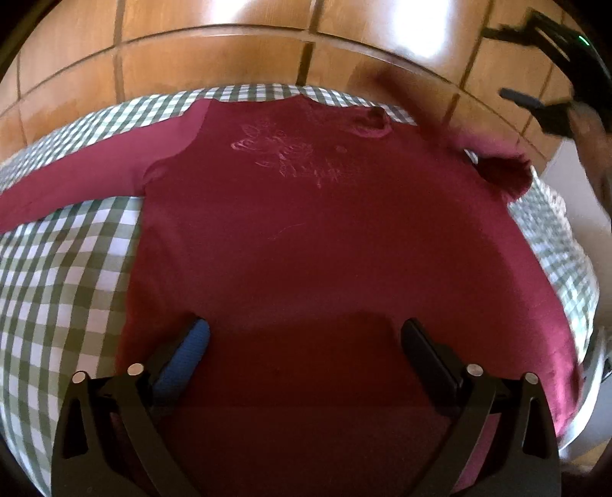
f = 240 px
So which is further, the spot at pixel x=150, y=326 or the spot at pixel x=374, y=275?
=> spot at pixel x=374, y=275
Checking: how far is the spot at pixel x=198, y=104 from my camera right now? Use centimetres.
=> 22.7
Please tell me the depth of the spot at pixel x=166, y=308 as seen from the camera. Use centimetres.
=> 10.6
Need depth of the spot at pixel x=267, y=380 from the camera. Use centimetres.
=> 9.6
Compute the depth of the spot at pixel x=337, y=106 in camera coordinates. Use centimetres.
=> 34.6
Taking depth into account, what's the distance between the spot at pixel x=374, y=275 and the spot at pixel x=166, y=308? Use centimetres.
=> 12.0
